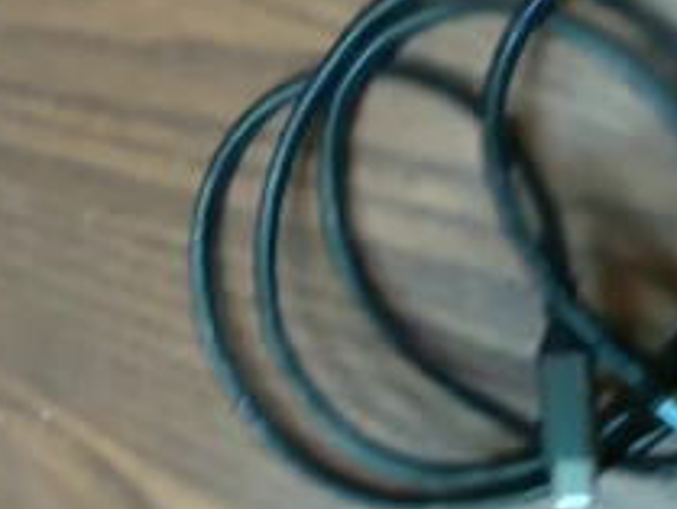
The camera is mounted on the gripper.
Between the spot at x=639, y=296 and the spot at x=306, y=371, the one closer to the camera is the spot at x=639, y=296.
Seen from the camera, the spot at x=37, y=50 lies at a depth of 27.5 cm.
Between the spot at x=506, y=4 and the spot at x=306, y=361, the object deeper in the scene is the spot at x=306, y=361.
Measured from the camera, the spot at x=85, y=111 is 27.0 cm away.
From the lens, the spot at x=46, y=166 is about 28.0 cm away.
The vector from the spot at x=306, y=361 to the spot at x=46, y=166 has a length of 9.0 cm.
